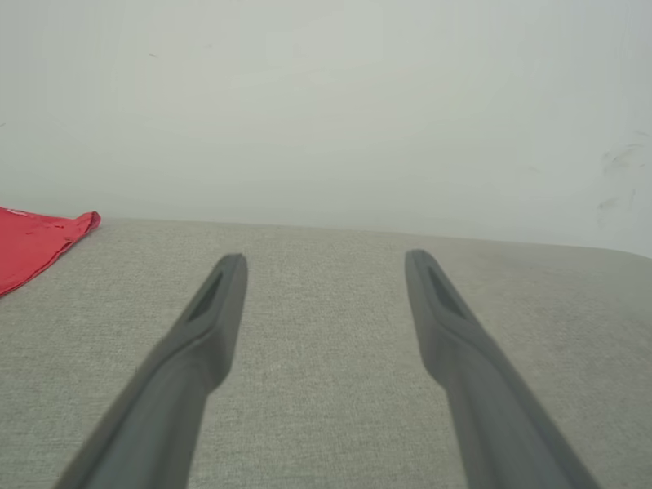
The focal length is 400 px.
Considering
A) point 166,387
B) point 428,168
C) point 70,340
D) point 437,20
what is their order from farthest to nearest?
point 428,168 > point 437,20 > point 70,340 > point 166,387

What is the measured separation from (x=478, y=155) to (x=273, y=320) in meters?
0.53

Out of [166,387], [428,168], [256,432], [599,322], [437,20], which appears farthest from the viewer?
[428,168]

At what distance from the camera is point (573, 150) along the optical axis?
72.1cm

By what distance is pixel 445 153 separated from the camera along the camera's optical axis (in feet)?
2.24

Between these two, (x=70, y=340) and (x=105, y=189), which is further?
(x=105, y=189)

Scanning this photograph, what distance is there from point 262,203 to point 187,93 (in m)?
0.20

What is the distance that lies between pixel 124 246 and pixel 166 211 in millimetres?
261

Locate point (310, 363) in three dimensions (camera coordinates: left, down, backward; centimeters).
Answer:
(1.1, 8.6, -29.0)

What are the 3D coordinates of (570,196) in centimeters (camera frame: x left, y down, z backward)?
(-48.7, -9.6, -76.8)

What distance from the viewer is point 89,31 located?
523 mm

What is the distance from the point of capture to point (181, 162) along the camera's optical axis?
620 mm

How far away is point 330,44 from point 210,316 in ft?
1.89

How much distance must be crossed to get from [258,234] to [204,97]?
0.25 meters

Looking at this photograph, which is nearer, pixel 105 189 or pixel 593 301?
pixel 593 301

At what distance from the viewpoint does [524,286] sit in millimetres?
440

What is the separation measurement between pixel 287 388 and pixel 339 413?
38mm

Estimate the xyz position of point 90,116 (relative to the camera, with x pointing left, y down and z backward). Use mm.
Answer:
(334, -182, -571)

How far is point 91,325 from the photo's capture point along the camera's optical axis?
294 millimetres

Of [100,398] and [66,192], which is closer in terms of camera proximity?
[100,398]

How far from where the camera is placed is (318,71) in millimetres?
589

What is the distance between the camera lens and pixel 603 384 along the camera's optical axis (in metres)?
0.32

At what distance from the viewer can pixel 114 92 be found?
562 mm
